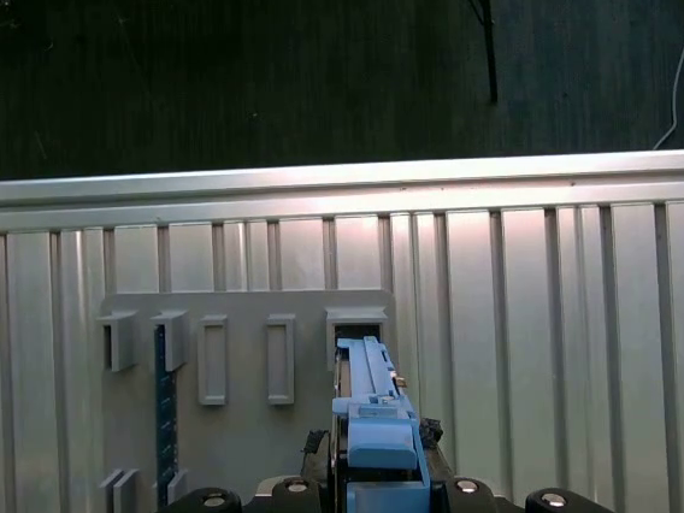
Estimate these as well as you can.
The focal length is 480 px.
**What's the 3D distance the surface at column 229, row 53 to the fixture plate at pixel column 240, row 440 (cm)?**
105.8 cm

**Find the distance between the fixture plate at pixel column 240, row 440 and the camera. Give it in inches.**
13.0 in

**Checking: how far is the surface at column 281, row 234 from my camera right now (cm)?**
34.0 cm

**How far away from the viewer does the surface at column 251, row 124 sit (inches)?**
45.5 in

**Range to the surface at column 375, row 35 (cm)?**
116.4 cm

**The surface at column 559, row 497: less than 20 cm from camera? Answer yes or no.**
Yes

